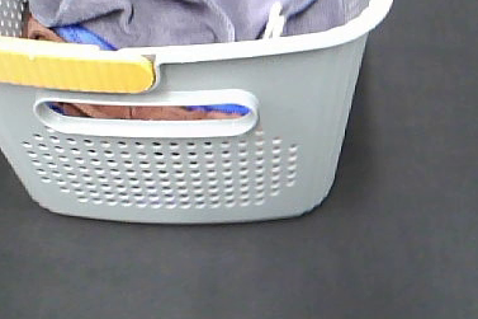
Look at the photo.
### Subtracting the camera distance of the small white tag at (277, 22) from that of the yellow-orange handle at (27, 55), is the result positive or negative?
Negative.

### If the small white tag at (277, 22) is nudged a bit to the left in the camera view, does the horizontal gap between it and the yellow-orange handle at (27, 55) shrink?
Yes.

### Someone faces the lens and wants the yellow-orange handle at (27, 55). Starting from the small white tag at (277, 22), which way should they reach, their right or left?
Right.

### If the lens is focused on the small white tag at (277, 22), should I tell the photographer to turn the focus farther or nearer to sharpen the yellow-orange handle at (27, 55)?
Nearer.

